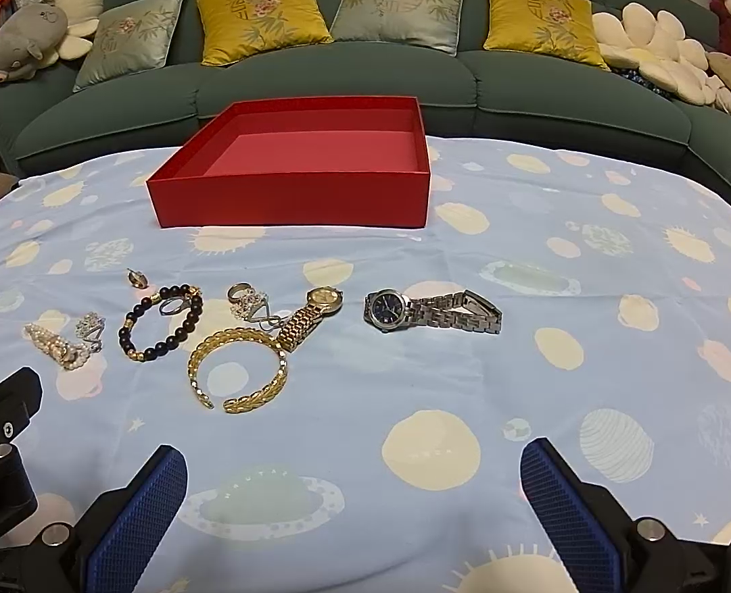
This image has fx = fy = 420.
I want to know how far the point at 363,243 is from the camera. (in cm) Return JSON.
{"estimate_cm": 32.0}
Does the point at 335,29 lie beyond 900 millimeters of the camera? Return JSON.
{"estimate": true}
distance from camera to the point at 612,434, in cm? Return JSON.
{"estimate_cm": 19.0}
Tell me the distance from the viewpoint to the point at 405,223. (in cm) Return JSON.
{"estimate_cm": 33.4}
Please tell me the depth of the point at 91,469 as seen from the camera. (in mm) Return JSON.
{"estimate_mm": 174}
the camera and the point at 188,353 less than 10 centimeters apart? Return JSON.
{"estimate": false}
